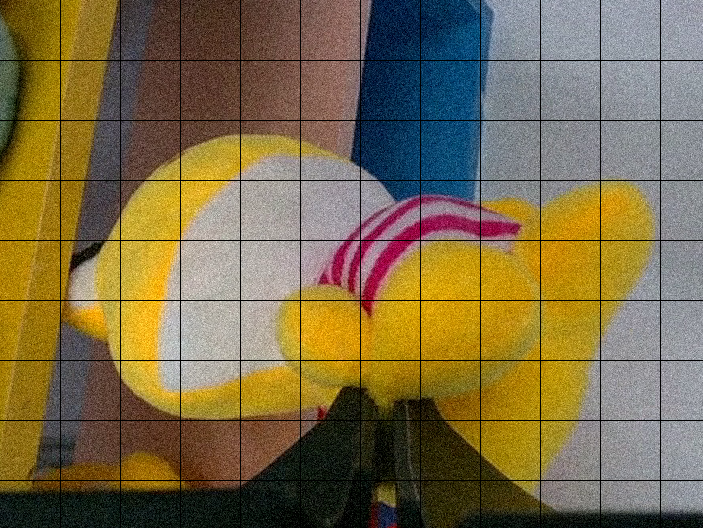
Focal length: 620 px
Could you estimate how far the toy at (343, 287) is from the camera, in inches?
5.7 inches
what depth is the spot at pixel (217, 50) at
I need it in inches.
15.7 inches
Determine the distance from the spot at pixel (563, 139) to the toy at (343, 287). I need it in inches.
11.7 inches
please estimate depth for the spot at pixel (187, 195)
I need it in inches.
7.1 inches
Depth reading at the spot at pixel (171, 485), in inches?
11.1 inches
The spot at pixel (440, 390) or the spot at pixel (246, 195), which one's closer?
The spot at pixel (440, 390)
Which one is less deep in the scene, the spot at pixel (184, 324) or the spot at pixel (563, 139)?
The spot at pixel (184, 324)
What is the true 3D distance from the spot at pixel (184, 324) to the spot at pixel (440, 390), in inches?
3.1 inches
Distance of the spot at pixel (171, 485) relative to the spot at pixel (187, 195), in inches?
6.4 inches
